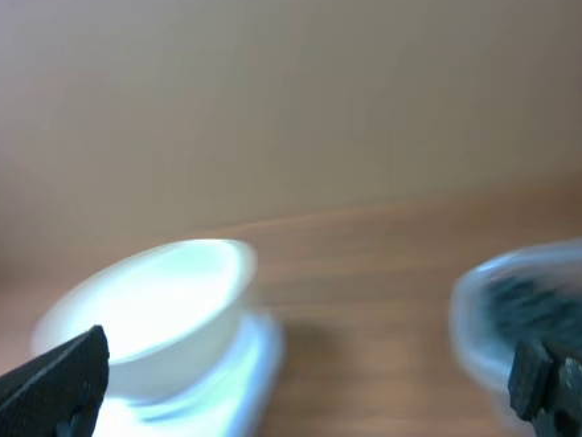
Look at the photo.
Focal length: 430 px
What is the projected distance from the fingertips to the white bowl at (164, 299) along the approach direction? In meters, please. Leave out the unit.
0.277
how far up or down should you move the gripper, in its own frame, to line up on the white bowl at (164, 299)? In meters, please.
down 0.201
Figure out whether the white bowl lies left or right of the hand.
left
